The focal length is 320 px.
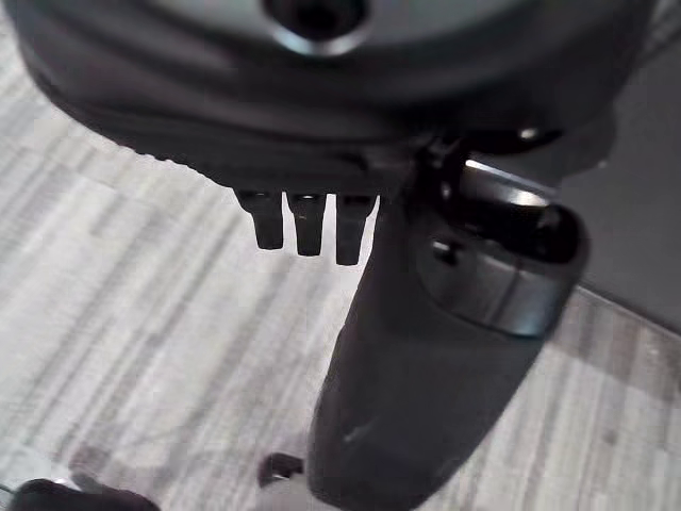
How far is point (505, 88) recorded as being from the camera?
0.145ft

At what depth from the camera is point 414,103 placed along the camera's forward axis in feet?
0.152

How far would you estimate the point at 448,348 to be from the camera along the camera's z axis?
2.71 inches

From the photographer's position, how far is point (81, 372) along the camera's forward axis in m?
0.618

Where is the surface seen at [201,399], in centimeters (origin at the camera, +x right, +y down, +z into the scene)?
(-27.5, 25.8, 62.6)

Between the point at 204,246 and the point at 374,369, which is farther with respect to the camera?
the point at 204,246

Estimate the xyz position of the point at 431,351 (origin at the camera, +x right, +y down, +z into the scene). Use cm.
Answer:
(2.0, 1.9, 7.1)

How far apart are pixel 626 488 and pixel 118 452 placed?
104.5 centimetres

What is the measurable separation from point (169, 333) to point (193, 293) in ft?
0.297

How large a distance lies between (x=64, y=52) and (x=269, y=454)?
69.3 centimetres

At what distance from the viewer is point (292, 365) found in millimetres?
656

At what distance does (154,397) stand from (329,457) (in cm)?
65.6

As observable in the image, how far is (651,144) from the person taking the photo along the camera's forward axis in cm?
24.8

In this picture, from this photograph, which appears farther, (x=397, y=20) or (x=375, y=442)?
(x=375, y=442)

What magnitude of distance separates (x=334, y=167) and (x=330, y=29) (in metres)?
0.027

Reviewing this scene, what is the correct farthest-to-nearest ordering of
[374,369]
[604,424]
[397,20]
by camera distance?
[604,424] > [374,369] > [397,20]

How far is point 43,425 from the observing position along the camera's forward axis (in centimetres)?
59.1

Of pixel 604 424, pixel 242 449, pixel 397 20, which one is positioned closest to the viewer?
pixel 397 20

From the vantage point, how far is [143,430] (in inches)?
23.83

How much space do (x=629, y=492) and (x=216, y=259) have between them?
3.375ft

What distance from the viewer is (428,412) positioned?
84 mm

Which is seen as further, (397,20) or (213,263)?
(213,263)

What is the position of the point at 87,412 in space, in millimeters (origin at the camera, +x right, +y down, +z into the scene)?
(-481, 274, 604)
